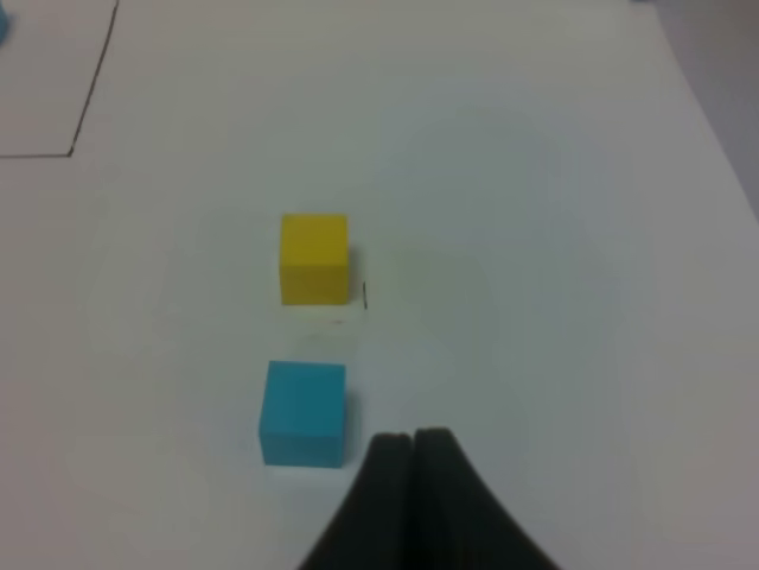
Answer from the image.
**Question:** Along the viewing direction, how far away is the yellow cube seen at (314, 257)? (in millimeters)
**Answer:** 411 millimeters.

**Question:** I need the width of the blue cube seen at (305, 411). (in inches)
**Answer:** 1.6 inches wide.

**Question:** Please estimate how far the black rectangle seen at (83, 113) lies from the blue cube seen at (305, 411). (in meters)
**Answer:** Just about 0.323 meters.

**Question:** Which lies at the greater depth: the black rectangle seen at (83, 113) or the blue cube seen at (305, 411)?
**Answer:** The black rectangle lies farther out.

